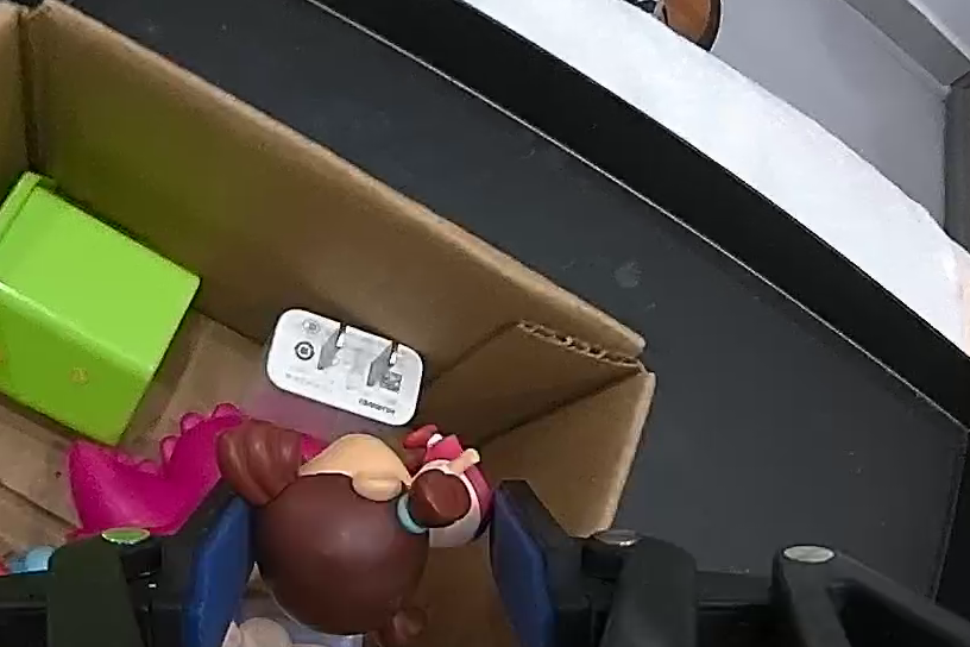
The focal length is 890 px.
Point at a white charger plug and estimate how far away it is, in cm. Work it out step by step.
Pixel: (351, 364)
Endpoints: (265, 357), (415, 408)
Apparent size = √((415 - 265)² + (408 - 357)²) = 158 px
Actual size ≈ 3.7 cm
Depth = focal length · actual size / apparent size = 890 · 3.7 / 158 = 20.8 cm
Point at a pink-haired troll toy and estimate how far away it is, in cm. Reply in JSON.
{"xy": [136, 469], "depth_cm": 19.9}
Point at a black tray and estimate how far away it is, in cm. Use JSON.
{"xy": [767, 357], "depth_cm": 30.9}
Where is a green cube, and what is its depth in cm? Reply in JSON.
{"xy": [64, 320], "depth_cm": 18.6}
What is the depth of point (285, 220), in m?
0.192
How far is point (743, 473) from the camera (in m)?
0.290
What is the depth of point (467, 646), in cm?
17.4
